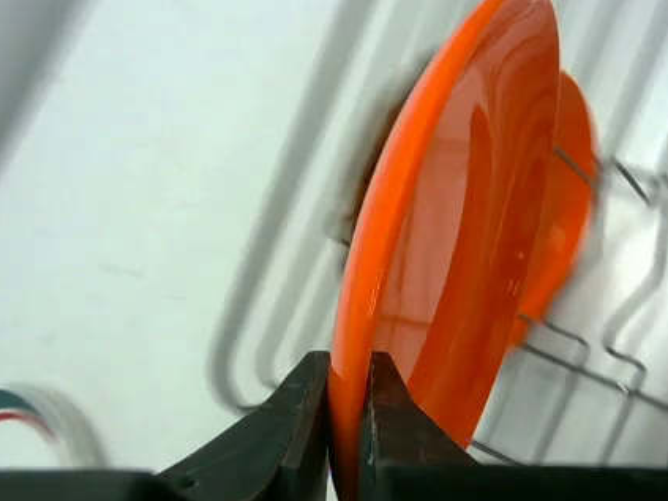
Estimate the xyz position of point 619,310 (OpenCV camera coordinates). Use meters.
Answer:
(0.155, 0.032, 0.324)

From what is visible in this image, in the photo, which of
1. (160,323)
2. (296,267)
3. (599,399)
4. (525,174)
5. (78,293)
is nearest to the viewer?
(525,174)

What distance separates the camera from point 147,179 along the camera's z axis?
489mm

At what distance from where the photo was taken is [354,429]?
0.11m

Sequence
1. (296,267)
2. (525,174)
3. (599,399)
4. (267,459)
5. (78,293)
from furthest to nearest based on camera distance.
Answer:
1. (78,293)
2. (296,267)
3. (599,399)
4. (525,174)
5. (267,459)

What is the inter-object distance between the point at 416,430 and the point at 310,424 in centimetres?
1.8

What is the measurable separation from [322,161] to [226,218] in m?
0.08

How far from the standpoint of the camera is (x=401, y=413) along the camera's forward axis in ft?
0.33

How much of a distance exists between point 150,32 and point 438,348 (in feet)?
1.38

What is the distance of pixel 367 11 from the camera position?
0.42m

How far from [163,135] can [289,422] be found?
42.6 cm

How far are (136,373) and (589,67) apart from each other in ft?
1.22

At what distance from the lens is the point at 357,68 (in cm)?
42.0

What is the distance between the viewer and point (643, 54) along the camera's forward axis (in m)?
0.34

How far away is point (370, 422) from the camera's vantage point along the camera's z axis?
0.317 ft

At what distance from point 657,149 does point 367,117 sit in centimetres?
17.7

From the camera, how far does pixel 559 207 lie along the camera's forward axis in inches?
12.61

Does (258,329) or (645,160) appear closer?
(645,160)

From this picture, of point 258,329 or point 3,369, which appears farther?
point 3,369

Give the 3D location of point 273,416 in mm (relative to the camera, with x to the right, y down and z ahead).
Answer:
(-10, 27, 99)

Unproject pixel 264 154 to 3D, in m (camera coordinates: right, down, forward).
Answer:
(-0.048, -0.067, 0.443)

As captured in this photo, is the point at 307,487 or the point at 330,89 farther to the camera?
the point at 330,89

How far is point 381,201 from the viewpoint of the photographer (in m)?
0.11
